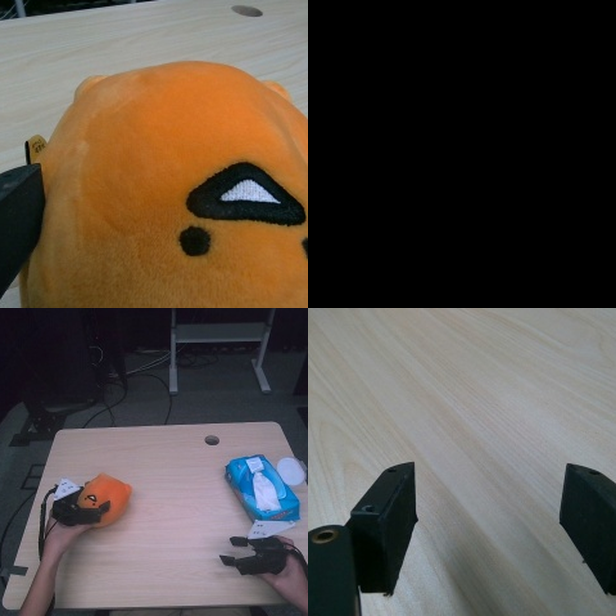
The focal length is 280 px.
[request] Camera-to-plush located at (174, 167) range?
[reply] around 0.069 meters
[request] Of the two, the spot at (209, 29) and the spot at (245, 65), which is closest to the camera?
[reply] the spot at (245, 65)
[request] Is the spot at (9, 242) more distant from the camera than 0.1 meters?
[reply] no
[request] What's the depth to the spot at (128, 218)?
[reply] around 0.065 meters
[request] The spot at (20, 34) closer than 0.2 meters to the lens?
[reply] no
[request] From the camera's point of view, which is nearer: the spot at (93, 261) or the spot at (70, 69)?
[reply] the spot at (93, 261)
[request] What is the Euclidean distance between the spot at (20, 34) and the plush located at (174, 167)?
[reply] around 0.328 meters
